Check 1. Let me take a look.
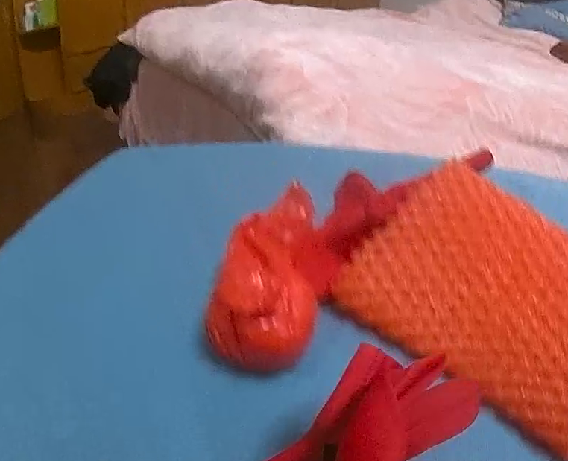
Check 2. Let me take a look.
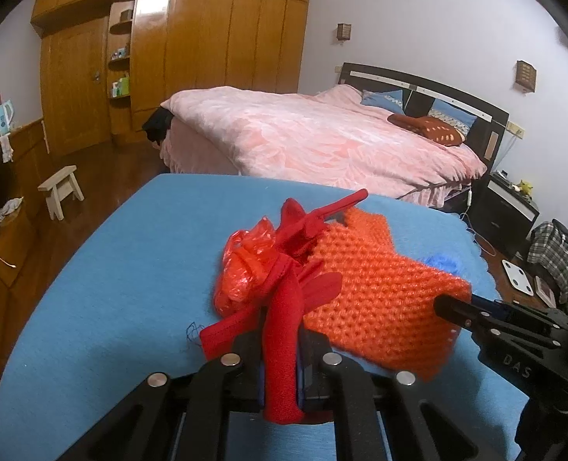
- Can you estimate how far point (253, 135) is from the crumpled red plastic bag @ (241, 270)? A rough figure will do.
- About 44 cm, straight-line.
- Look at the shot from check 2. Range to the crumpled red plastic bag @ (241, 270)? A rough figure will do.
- Maybe 17 cm.
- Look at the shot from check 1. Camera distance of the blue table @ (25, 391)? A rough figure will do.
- 19 cm or so.
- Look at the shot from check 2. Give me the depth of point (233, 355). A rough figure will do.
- I'd estimate 7 cm.
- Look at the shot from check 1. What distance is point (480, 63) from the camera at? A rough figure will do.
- 80 cm or so.
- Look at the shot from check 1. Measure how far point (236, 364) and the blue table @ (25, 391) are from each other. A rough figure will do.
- approx 11 cm
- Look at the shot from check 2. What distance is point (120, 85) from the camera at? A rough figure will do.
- 186 cm, roughly.
